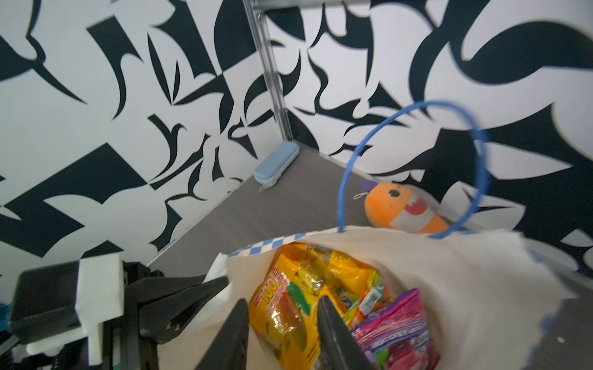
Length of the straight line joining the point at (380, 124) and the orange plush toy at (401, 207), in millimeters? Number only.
199
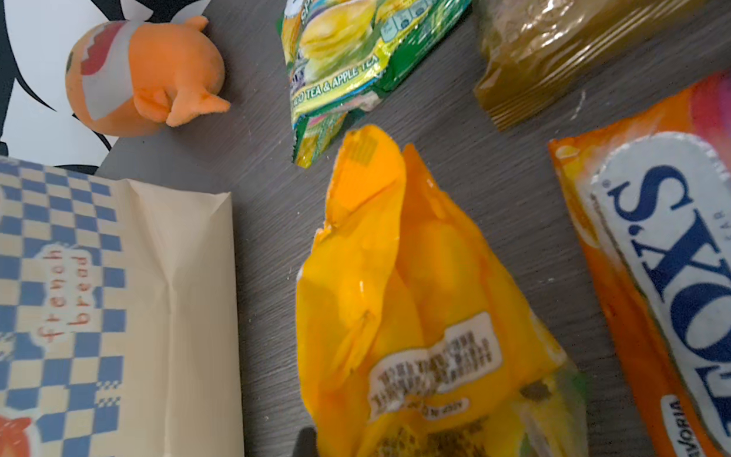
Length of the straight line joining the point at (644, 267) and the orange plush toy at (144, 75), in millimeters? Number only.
387
